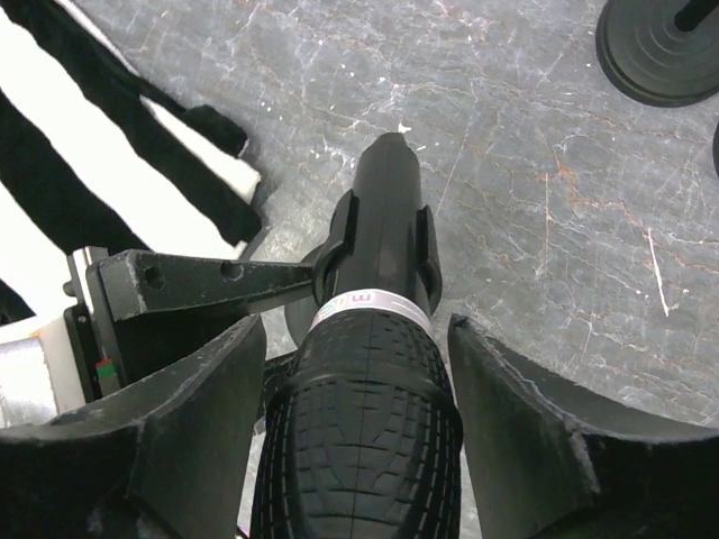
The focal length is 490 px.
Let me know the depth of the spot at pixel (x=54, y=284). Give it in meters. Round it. 0.41
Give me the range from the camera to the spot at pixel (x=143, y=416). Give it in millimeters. 75
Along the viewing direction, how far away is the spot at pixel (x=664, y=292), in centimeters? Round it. 37
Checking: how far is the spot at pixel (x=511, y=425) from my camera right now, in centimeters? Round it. 9
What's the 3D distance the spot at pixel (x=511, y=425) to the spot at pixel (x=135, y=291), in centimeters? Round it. 12
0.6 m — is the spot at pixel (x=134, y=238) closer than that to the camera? yes
